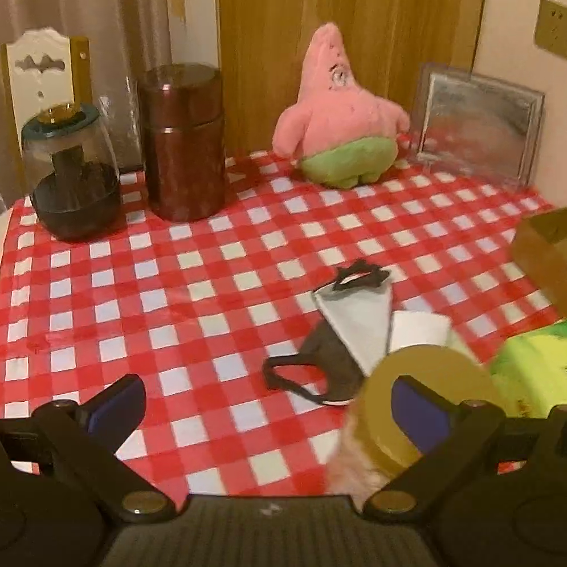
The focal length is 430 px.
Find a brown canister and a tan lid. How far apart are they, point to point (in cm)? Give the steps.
Brown canister: at (184, 142), depth ≈ 48.3 cm
Tan lid: at (432, 364), depth ≈ 24.1 cm
Difference across the image ≈ 29.3 cm
Depth difference = 48.3 − 24.1 = 24.2 cm
Total distance = √(difference across the image² + depth difference²) = √(29.3² + 24.2²) = 38.0 cm
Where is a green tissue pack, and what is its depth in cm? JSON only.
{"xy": [560, 372], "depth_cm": 28.0}
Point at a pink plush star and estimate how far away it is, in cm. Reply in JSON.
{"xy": [338, 113], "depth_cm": 53.7}
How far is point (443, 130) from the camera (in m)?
0.62
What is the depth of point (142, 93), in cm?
44.7
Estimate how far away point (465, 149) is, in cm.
61.8
